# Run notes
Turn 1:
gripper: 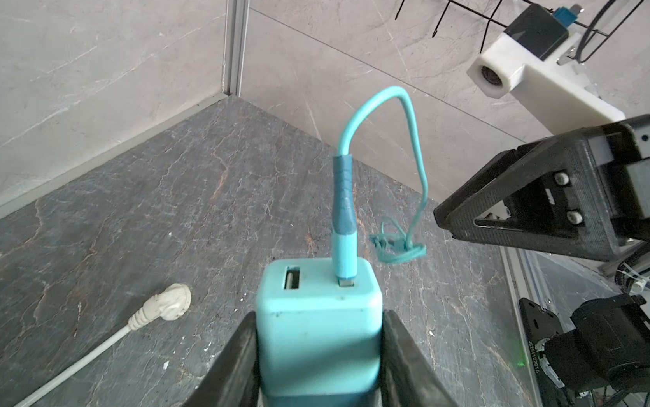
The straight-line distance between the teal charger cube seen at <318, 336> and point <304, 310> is 0.9 centimeters.
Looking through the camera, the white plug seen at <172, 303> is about 28.2 centimeters away.
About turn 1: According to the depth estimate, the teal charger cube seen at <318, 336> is 8.3 centimeters from the camera.
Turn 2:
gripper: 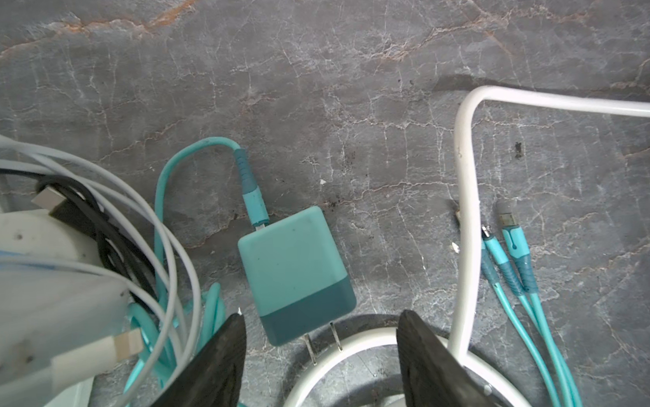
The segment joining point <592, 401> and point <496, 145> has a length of 13.4 centimeters.
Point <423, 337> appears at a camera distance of 7.7 centimeters.
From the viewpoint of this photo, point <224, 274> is 13.8 centimeters away.
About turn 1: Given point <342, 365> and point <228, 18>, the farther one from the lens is point <228, 18>.
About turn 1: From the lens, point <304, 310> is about 8.1 centimeters away.
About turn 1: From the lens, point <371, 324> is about 8.4 centimeters away.
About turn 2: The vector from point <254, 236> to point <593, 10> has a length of 23.9 centimeters.
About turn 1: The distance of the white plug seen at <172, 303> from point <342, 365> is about 26.2 centimeters.
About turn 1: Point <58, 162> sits 37.1 centimeters from the camera.
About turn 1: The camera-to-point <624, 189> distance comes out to 14.3 centimeters.
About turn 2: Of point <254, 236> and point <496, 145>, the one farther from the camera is point <496, 145>.
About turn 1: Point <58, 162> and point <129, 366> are 29.9 centimeters apart.
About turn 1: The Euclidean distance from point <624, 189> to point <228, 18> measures 67.4 centimeters.
